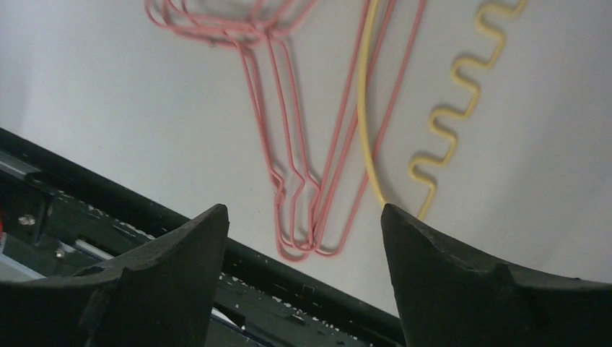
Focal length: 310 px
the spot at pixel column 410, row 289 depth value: 0.11 m
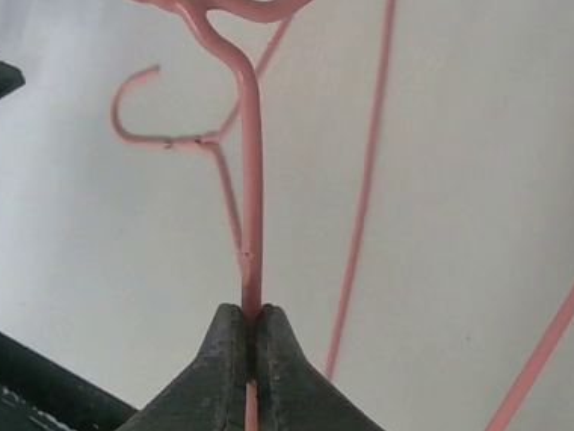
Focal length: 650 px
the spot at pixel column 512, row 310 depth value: 0.38 m
